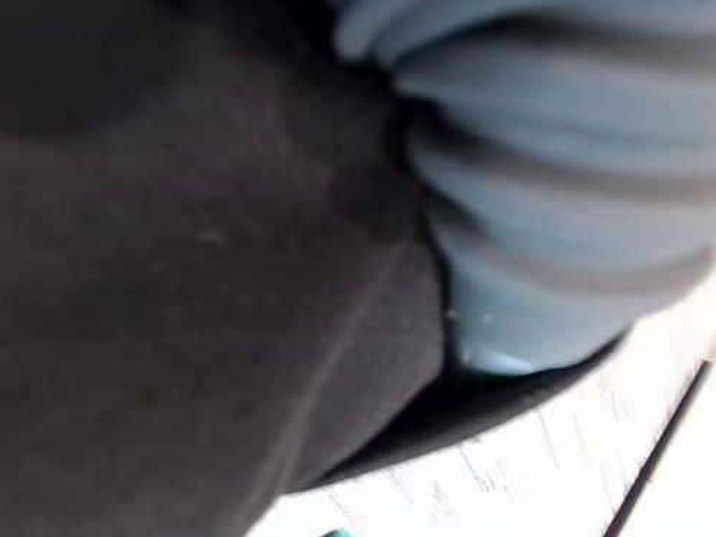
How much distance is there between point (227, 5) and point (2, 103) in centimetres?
4.3

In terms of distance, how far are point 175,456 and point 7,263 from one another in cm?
4.3

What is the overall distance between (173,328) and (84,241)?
2.2 centimetres

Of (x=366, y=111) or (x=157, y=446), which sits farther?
(x=366, y=111)

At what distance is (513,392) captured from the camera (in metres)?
0.10

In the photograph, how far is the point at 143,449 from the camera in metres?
0.06

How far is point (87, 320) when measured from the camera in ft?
0.21

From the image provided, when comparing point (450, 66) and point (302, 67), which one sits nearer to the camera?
point (450, 66)

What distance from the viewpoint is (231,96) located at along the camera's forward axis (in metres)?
0.08

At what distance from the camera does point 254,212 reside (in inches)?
3.43

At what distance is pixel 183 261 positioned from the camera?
8.2cm

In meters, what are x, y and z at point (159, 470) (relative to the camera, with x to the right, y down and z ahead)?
(-0.028, 0.028, 0.059)

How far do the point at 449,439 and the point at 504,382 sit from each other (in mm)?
17

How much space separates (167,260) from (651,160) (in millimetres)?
79

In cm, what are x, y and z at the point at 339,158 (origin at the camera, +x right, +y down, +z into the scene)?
(-0.4, -2.3, 9.3)

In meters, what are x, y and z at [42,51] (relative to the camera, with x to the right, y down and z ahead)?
(-0.054, -0.037, 0.073)

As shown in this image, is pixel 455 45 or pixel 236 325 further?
pixel 236 325

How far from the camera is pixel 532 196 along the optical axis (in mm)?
66

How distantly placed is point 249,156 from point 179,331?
3.6cm

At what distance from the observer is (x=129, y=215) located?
0.08 metres

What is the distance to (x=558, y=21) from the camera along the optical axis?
5.5 centimetres
